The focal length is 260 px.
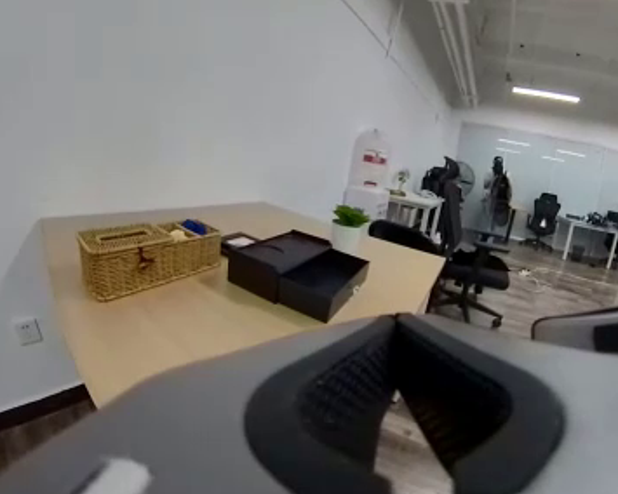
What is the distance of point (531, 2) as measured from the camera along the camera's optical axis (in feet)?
5.307

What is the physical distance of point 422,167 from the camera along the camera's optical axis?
3611mm

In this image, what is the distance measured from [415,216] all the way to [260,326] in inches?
140.85

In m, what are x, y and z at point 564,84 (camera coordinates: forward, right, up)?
(2.587, 4.439, 2.785)

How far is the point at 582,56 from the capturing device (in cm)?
202.1

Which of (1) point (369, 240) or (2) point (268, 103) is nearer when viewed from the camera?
(1) point (369, 240)

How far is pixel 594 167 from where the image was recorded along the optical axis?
2.762 meters

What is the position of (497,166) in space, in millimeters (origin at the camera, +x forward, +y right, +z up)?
(3440, 3081, 1271)

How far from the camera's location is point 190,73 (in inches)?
35.92

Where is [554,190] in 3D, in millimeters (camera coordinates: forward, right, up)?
(3327, 4392, 852)

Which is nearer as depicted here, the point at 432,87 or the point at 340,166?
the point at 340,166

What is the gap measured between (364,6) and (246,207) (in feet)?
5.761

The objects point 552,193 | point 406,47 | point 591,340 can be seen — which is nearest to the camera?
point 591,340

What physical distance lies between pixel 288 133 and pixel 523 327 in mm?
2298

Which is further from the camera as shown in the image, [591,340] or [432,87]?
[432,87]

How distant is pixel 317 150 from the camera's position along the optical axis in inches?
67.32

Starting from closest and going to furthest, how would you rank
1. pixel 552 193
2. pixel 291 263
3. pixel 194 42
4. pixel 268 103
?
pixel 291 263 < pixel 194 42 < pixel 268 103 < pixel 552 193

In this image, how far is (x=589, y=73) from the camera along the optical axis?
82.32 inches

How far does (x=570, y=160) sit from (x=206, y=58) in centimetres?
558.1

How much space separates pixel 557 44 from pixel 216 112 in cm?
508.8

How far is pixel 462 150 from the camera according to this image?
4243 millimetres

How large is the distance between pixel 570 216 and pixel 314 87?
16.312 ft

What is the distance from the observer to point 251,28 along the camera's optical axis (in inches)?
39.07
